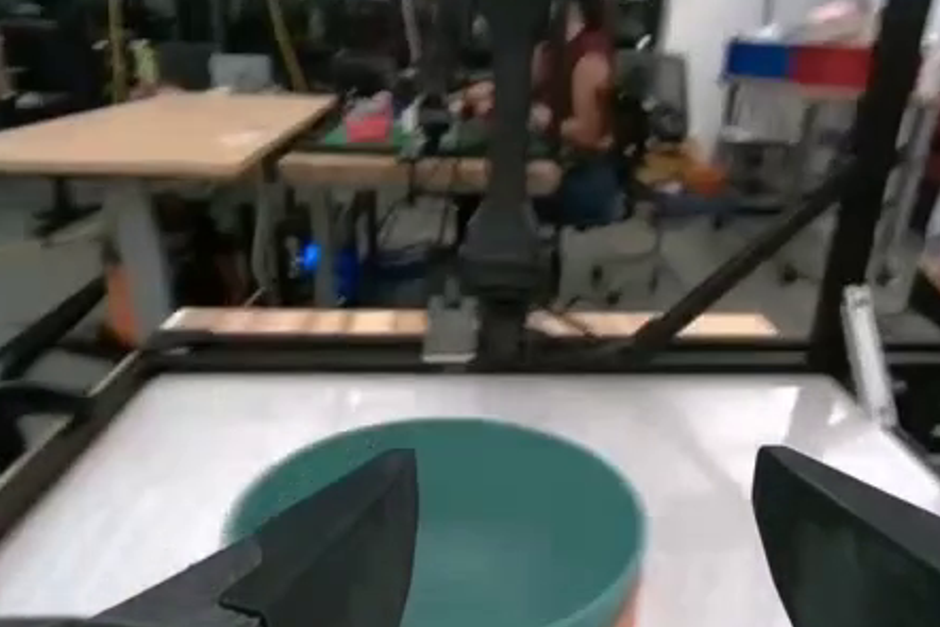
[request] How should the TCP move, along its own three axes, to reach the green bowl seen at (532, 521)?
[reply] Left by 7 mm, then down by 121 mm, then forward by 174 mm.
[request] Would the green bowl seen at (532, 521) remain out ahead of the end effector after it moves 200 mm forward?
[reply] No.
